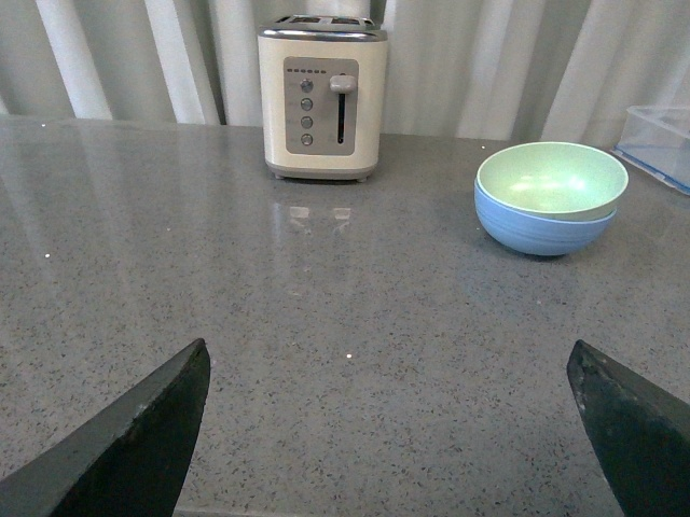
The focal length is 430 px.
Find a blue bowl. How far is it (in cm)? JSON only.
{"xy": [523, 232], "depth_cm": 38.6}
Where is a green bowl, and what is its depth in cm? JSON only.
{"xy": [552, 180], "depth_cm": 46.2}
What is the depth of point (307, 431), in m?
0.25
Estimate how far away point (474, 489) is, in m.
0.22
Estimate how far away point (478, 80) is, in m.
0.72
